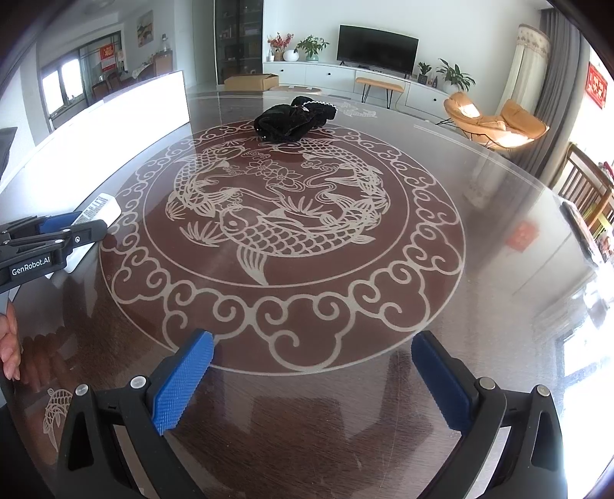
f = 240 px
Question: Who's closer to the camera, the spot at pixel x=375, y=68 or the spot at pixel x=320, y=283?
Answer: spot at pixel x=320, y=283

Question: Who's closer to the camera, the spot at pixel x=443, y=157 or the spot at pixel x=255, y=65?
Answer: spot at pixel x=443, y=157

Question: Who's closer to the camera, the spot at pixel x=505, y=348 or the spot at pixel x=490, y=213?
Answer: spot at pixel x=505, y=348

